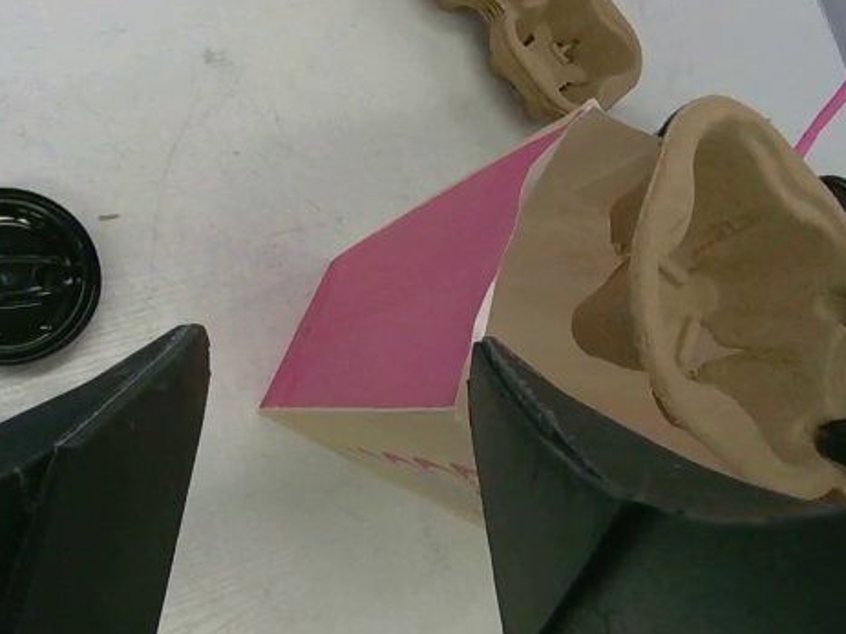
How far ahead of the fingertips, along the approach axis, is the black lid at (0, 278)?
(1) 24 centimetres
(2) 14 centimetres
2

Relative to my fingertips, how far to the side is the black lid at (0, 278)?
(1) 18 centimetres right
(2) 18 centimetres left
2

